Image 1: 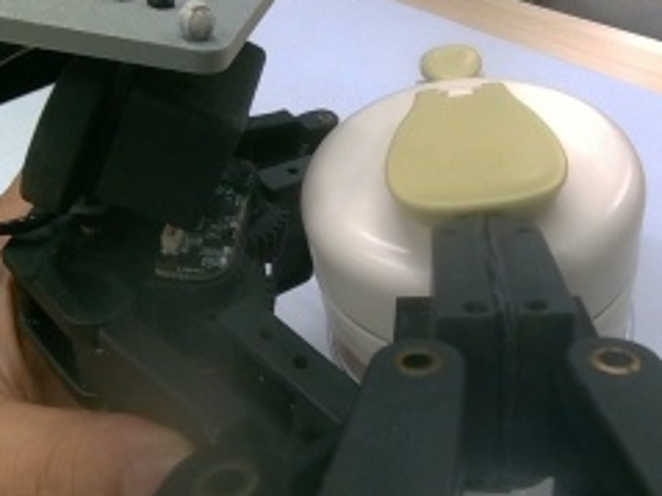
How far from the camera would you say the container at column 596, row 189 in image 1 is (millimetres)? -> 100 mm
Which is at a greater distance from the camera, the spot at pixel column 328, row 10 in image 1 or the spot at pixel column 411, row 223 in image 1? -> The spot at pixel column 328, row 10 in image 1
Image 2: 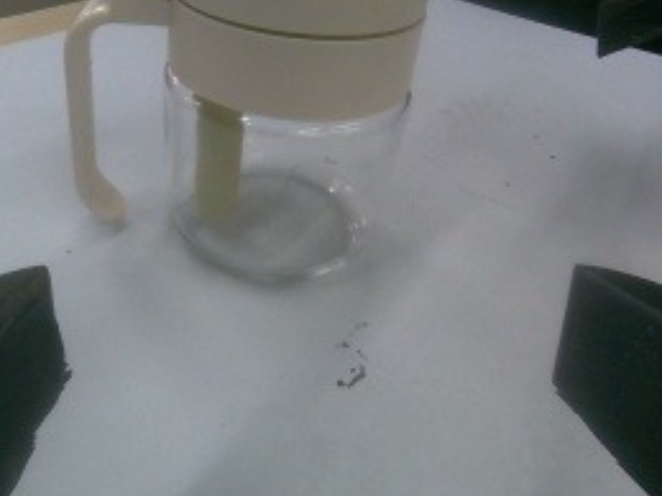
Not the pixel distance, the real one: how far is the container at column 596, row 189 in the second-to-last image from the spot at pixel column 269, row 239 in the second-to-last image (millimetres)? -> 87 mm
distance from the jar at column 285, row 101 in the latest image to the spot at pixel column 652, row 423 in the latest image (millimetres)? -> 119 mm
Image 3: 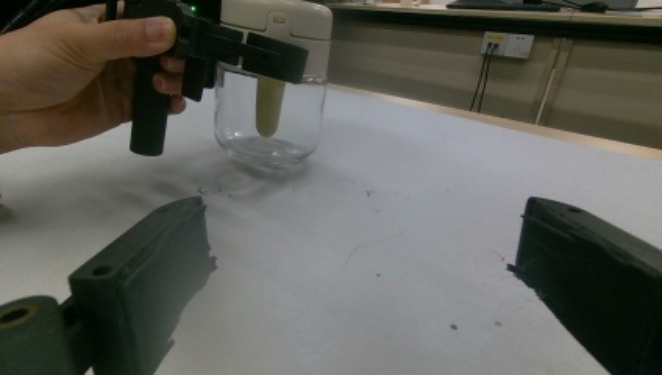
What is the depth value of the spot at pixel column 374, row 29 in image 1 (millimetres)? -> 446 mm
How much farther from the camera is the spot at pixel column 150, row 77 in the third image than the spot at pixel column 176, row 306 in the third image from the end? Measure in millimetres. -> 106 mm
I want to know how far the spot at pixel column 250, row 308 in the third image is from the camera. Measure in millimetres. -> 170 mm
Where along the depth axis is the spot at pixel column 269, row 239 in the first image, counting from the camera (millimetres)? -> 161 mm
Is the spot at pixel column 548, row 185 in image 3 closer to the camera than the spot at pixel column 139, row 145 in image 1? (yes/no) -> No
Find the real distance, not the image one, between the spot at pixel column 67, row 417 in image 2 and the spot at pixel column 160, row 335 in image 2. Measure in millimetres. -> 40 mm
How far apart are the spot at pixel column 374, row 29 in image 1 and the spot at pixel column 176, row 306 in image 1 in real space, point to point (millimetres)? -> 366 mm
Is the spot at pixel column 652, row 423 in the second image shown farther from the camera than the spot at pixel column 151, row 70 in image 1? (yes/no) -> No
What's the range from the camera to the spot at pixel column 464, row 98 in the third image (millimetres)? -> 1445 mm
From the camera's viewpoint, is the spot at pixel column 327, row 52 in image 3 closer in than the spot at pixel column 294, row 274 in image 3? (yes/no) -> No
